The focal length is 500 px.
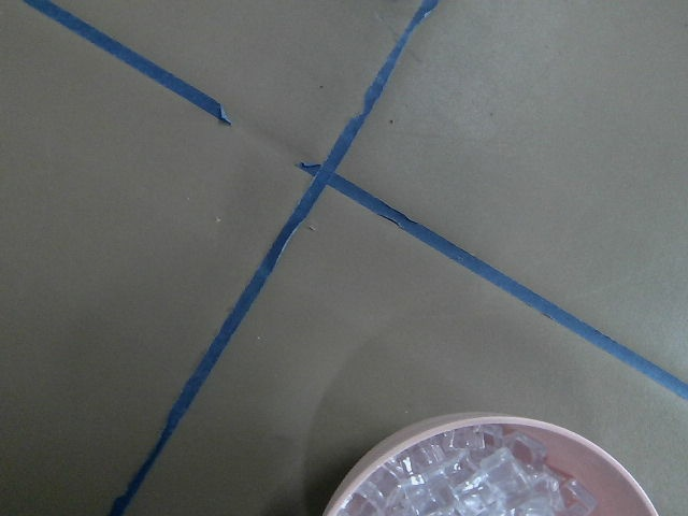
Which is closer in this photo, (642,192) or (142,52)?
(142,52)

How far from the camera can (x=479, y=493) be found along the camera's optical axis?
280mm

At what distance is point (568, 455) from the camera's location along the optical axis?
0.294 meters

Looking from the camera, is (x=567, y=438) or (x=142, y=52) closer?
(x=567, y=438)

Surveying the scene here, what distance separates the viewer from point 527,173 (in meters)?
0.363

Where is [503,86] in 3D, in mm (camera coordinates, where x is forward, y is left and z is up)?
(364, -116, 124)

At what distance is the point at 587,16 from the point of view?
0.372 metres

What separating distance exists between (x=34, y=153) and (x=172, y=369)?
0.172m

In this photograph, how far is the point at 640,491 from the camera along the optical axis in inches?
10.21

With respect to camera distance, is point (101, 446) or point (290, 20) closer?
point (101, 446)

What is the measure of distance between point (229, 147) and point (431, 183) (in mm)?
144

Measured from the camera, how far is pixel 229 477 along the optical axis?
1.099 feet

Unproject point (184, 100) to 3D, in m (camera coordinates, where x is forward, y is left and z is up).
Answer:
(0.342, 0.111, 0.107)

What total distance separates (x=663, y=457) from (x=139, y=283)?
0.397 meters

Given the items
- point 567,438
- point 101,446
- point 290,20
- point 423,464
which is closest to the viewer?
point 567,438

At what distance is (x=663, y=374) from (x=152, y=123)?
41.0cm

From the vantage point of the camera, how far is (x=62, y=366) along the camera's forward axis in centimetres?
32.9

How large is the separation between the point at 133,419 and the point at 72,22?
27.3 centimetres

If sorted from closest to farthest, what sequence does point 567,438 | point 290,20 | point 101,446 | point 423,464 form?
1. point 567,438
2. point 423,464
3. point 101,446
4. point 290,20

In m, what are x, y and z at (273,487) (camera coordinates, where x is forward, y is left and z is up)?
(0.337, 0.049, -0.157)

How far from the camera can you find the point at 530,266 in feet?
1.183

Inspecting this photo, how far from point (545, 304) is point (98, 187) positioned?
0.323 metres

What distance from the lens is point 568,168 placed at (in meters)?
0.366
